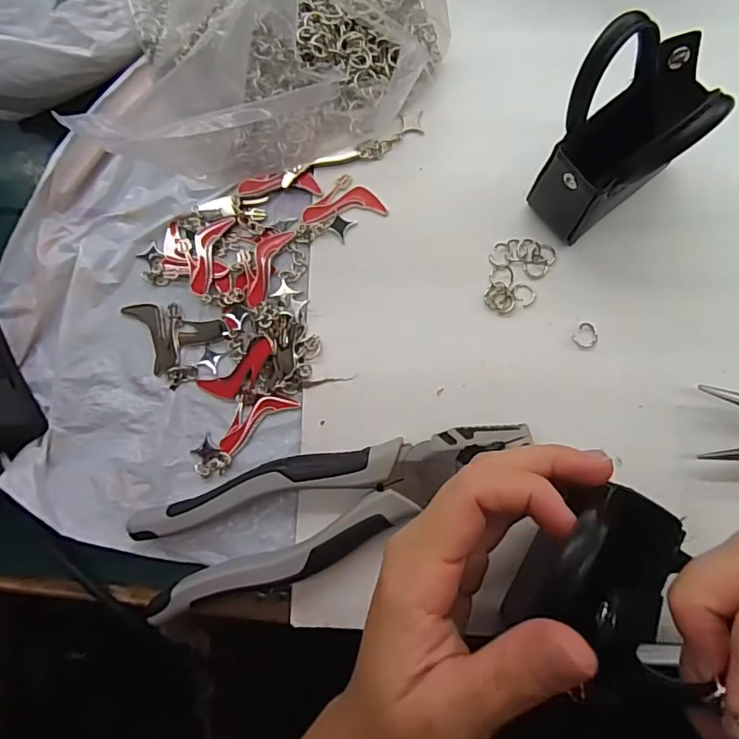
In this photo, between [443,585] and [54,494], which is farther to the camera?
[54,494]

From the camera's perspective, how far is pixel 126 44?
28.4cm

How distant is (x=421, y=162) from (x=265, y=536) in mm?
215

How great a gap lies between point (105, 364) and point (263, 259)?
0.103 meters

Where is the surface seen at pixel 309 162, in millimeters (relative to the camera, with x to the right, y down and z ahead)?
(-34, -119, 285)

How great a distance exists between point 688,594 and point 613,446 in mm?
105

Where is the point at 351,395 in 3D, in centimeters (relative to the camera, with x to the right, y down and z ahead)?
(-0.8, 1.2, 27.6)

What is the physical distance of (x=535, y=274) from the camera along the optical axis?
0.263 meters

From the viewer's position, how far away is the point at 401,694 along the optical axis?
17.2 cm

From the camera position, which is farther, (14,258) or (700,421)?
(14,258)

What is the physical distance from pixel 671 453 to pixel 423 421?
12.4 centimetres

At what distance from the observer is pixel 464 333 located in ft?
0.886

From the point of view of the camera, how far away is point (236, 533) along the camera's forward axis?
27.9 centimetres

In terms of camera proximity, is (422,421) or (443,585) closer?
(443,585)

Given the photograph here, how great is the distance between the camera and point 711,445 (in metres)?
0.243

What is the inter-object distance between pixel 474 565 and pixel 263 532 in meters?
0.109

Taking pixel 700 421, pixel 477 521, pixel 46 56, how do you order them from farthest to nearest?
pixel 46 56, pixel 700 421, pixel 477 521

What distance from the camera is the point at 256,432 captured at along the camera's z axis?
28.6 centimetres

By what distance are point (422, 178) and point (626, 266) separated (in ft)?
0.396

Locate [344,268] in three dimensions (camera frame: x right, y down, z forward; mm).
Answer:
(-13, -57, 282)

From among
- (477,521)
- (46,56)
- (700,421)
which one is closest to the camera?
(477,521)

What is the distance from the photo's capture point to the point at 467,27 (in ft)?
0.914

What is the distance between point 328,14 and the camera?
26.2cm
